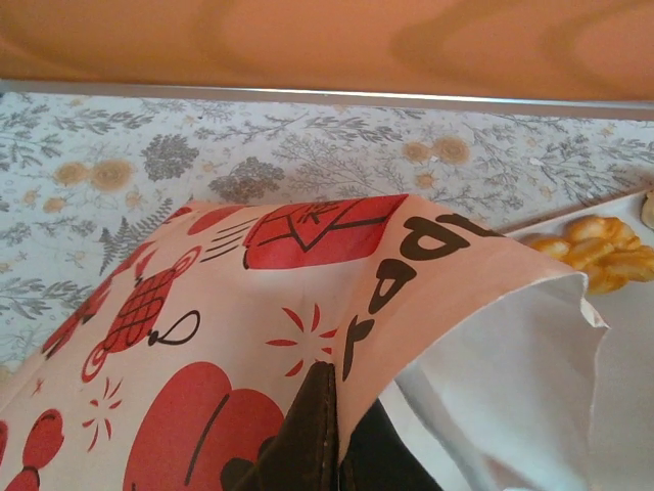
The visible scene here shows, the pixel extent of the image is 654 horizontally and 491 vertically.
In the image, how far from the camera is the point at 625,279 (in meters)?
0.344

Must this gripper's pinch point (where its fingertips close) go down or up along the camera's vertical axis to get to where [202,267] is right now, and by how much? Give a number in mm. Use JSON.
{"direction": "up", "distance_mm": 23}

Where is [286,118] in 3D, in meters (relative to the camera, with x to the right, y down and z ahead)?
(-0.046, -0.141, 0.446)

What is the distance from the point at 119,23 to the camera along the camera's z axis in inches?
16.63

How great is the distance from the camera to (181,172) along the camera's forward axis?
0.405 m

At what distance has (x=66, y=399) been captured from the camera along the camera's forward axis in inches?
6.59

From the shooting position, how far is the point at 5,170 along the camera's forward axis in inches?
15.60

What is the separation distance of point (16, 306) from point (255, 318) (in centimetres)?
29.6

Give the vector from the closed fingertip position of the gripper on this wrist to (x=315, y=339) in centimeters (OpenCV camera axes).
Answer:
(-0.6, -0.1, 4.0)

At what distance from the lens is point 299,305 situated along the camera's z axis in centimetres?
14.8

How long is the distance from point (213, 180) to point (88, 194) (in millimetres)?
121

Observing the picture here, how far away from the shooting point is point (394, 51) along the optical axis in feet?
1.484

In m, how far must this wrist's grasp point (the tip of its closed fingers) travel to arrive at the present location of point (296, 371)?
0.039

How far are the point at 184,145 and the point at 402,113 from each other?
0.245m

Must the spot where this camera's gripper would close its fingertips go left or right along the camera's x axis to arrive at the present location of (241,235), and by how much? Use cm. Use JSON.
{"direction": "left", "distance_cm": 4.0}

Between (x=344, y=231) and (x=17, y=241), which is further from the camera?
(x=17, y=241)

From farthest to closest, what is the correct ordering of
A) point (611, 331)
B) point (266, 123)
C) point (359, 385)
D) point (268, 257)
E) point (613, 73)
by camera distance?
point (613, 73)
point (266, 123)
point (611, 331)
point (268, 257)
point (359, 385)

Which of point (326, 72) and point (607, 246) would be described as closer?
point (607, 246)

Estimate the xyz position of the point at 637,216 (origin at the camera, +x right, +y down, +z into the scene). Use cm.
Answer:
(31.2, -2.8, 39.8)

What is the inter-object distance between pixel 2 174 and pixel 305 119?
12.30 inches

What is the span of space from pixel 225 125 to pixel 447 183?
0.247 m

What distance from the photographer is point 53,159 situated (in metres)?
0.406

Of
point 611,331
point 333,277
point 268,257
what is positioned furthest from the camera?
point 611,331

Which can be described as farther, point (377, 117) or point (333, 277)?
point (377, 117)

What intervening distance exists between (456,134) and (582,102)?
185 mm

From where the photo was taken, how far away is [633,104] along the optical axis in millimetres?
489

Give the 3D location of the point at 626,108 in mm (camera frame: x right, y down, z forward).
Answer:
(367, -166, 483)
